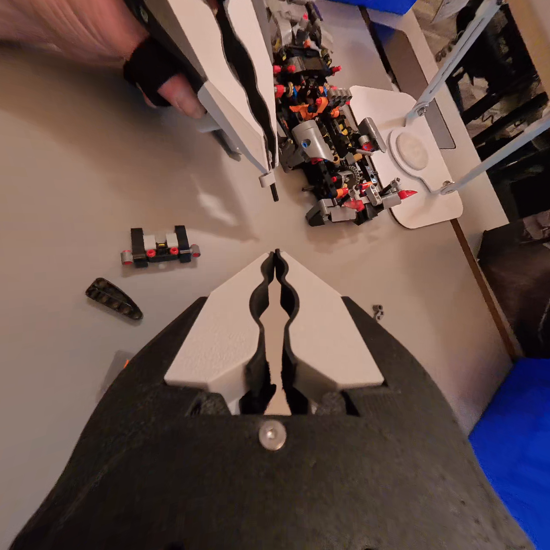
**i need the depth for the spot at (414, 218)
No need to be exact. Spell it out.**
thirteen inches

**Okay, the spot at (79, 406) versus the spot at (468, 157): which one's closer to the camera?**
the spot at (79, 406)

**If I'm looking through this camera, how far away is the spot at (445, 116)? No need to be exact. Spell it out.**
seventeen inches

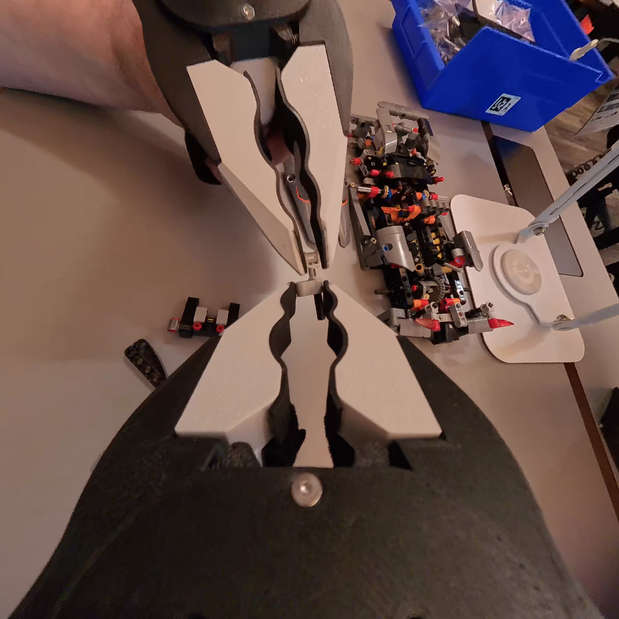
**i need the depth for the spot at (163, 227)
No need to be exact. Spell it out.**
nine inches

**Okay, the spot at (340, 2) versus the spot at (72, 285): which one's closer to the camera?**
the spot at (72, 285)

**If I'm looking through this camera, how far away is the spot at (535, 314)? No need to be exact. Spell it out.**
thirteen inches

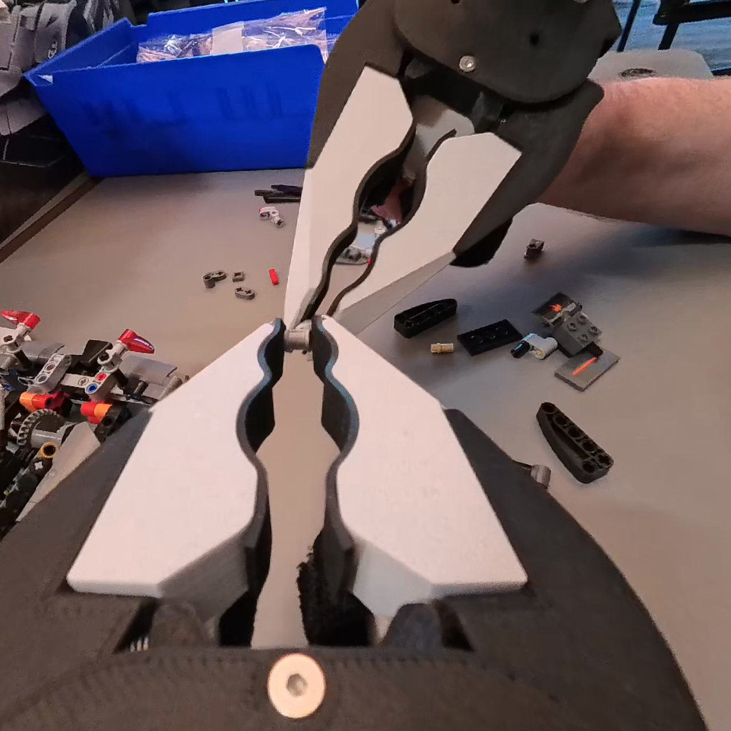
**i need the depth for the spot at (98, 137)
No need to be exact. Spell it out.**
seventeen inches

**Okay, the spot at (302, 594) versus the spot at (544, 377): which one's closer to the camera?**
the spot at (302, 594)

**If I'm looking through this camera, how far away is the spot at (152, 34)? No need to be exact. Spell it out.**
twenty-one inches

